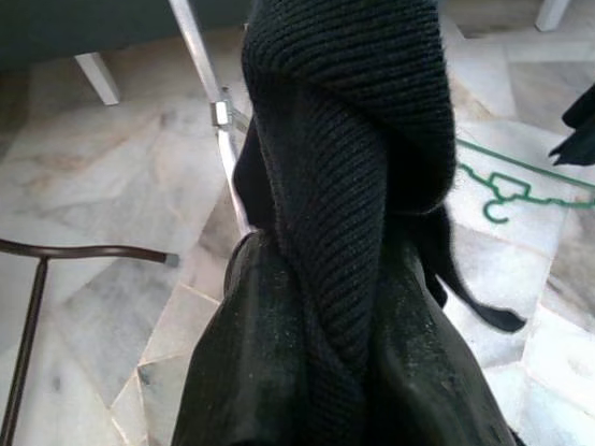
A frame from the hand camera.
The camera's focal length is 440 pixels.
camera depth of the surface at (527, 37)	1.09 metres
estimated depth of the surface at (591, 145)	0.79 metres
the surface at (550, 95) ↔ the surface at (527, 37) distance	0.21 metres
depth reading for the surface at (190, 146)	0.99 metres
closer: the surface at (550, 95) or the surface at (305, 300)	the surface at (305, 300)
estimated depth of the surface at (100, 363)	0.75 metres
